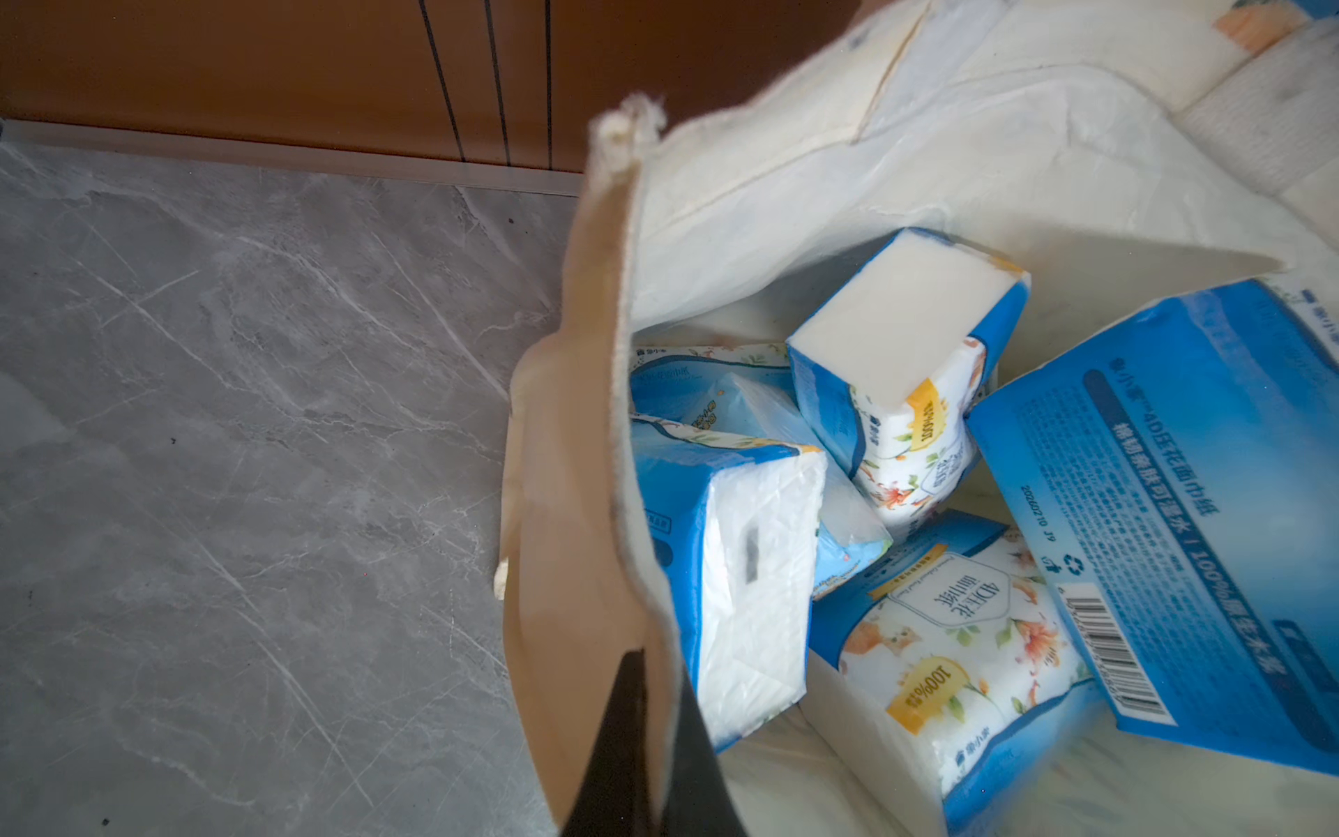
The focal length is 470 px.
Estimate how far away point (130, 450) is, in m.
0.299
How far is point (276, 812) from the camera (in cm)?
27.9
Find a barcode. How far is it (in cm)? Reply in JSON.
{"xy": [1123, 675], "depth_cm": 18.8}
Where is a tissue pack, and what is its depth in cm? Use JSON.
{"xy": [732, 492], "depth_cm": 15.2}
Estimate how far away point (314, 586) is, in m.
0.305
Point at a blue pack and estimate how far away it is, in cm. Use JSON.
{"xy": [1160, 448], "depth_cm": 16.1}
